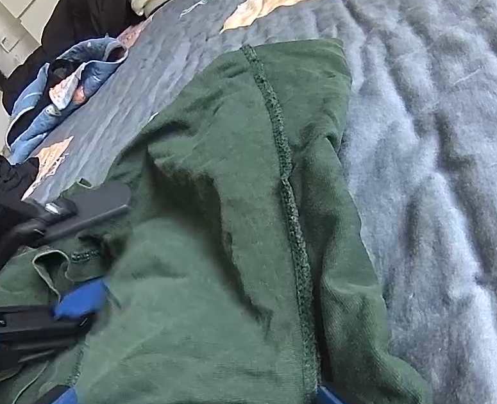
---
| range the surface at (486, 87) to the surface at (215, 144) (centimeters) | 12.5 |
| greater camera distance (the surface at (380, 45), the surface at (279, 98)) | surface at (380, 45) |
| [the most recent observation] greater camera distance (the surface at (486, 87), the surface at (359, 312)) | surface at (486, 87) |
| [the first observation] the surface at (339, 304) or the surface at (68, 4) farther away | surface at (68, 4) |
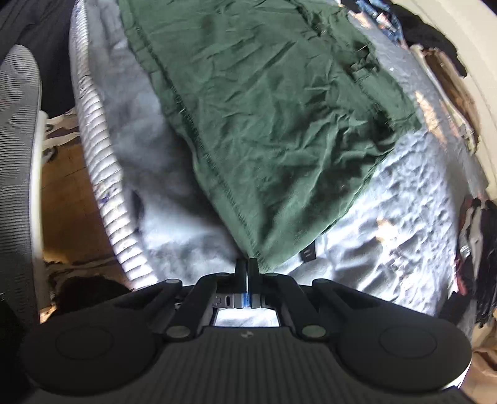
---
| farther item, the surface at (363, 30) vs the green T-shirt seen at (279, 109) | surface at (363, 30) |
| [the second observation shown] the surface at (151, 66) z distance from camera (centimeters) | 18.1 |
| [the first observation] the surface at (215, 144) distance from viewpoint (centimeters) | 20.5 |
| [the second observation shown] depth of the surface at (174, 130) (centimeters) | 18.1 |
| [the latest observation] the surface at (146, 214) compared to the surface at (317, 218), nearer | surface at (146, 214) |
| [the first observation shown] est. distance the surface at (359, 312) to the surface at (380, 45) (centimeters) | 19.8 |
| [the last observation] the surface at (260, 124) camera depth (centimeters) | 21.7 |
